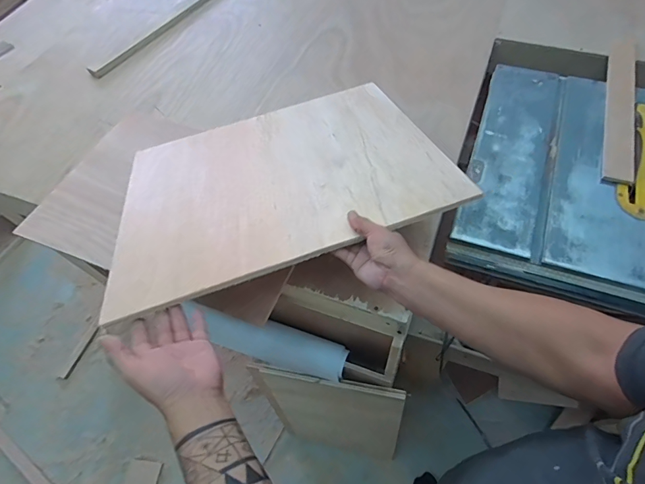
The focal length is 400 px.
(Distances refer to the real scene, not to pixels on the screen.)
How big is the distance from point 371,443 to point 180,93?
1141mm

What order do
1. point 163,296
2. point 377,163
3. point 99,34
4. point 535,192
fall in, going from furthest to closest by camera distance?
1. point 99,34
2. point 535,192
3. point 377,163
4. point 163,296

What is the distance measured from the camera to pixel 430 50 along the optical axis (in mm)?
1114

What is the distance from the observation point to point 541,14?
4.090ft

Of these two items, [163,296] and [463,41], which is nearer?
[163,296]

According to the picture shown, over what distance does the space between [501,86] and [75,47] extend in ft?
3.838

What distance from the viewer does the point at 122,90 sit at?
3.571 ft

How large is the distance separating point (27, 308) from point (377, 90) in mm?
1701

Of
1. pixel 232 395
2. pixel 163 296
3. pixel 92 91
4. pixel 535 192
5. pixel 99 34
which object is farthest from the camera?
pixel 232 395

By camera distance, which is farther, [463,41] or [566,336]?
[463,41]

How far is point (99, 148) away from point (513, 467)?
1.020m

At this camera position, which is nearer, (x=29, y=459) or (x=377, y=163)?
(x=377, y=163)

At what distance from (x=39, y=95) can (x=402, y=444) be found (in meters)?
1.475

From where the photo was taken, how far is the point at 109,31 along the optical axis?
47.93 inches

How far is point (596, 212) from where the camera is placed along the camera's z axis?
29.18 inches

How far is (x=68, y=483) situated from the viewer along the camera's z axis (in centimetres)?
141.0

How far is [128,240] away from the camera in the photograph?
2.266ft

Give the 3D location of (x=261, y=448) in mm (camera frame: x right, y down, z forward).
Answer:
(-207, 724, 1422)

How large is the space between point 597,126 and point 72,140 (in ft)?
4.064

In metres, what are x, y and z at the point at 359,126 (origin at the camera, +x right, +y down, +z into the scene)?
(0.078, -0.236, 0.810)

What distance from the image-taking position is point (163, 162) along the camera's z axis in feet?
2.849

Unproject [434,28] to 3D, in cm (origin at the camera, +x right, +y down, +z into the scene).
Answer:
(33.4, -63.0, 115.0)

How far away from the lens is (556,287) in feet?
2.300
